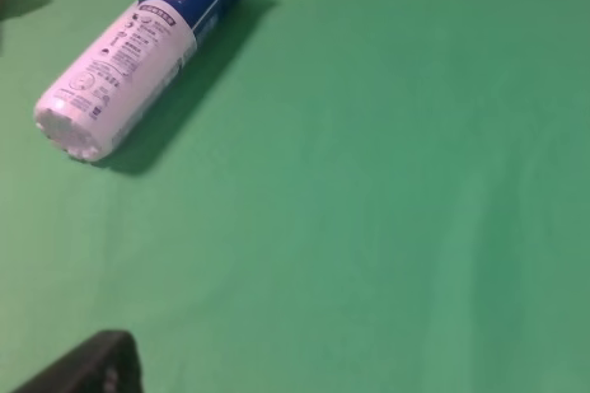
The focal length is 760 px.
How far does the TCP still need to travel forward to reach the level of the bottle at <108, 88>? Around 33 centimetres
Relative to where the hand is now, is the bottle at <108, 88> left or right? Left
